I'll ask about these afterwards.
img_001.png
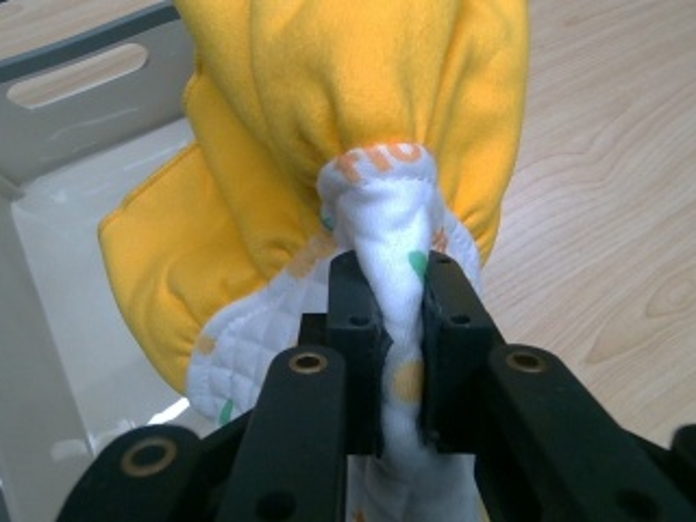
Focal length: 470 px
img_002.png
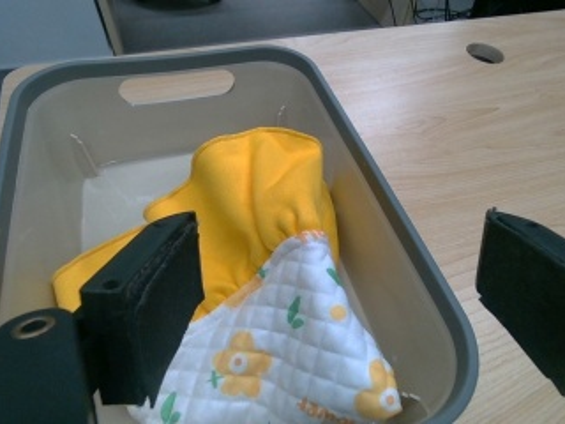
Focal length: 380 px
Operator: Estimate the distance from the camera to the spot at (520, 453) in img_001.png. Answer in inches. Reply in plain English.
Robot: Roughly 2.4 in from the viewpoint.
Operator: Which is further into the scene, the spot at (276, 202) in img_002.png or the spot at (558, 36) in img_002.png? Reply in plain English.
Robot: It would be the spot at (558, 36) in img_002.png.
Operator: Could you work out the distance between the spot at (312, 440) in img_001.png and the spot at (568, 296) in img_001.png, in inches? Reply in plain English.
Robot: I'd say 12.0 in.
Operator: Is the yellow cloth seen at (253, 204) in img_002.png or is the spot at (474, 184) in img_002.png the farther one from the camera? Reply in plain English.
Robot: That would be the spot at (474, 184) in img_002.png.
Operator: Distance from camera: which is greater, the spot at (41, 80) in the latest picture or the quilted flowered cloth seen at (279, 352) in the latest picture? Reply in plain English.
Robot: the spot at (41, 80) in the latest picture
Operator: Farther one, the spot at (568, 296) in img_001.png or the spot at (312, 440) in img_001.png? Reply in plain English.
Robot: My answer is the spot at (568, 296) in img_001.png.
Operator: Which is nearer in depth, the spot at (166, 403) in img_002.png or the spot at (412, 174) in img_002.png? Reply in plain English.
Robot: The spot at (166, 403) in img_002.png is nearer.
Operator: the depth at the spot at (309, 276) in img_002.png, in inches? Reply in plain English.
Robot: Somewhere near 7.0 in.
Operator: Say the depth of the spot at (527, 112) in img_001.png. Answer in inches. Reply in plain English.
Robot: It's about 14.5 in away.
